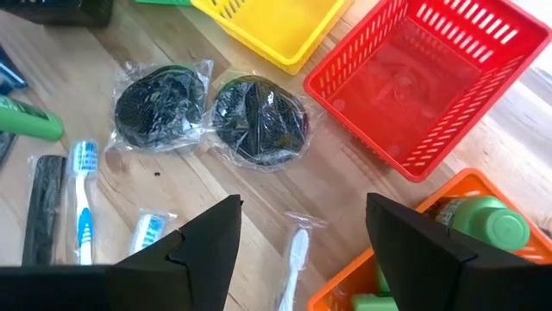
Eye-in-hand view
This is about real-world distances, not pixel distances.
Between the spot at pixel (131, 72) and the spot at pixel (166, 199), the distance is 14 cm.
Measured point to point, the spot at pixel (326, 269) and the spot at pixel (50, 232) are 27 cm apart.
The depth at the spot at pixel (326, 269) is 24 cm.
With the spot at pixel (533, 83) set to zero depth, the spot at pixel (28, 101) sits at 5 cm.
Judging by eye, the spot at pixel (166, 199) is 27 cm from the camera.
